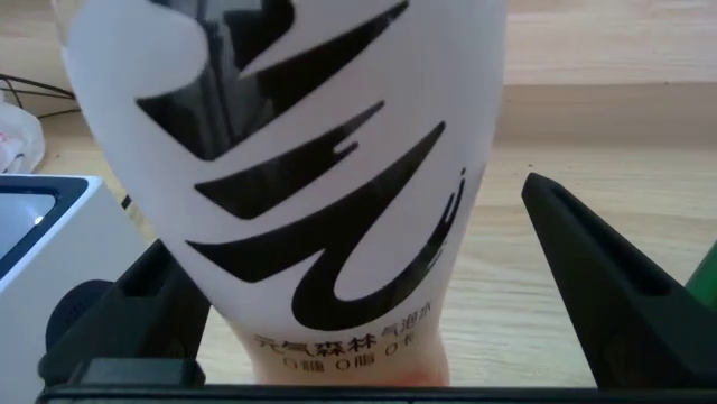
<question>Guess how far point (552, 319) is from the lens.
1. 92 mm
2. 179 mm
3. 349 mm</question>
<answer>2. 179 mm</answer>
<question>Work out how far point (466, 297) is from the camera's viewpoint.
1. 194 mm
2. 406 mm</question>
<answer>1. 194 mm</answer>
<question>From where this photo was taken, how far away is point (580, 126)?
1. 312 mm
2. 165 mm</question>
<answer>1. 312 mm</answer>
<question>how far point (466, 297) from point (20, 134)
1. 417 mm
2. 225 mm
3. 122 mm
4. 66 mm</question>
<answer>1. 417 mm</answer>
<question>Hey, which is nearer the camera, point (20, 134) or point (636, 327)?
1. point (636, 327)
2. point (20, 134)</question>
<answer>1. point (636, 327)</answer>
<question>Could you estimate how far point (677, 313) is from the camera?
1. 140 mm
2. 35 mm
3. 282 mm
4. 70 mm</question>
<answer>4. 70 mm</answer>
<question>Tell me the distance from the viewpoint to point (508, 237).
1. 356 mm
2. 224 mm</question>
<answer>2. 224 mm</answer>
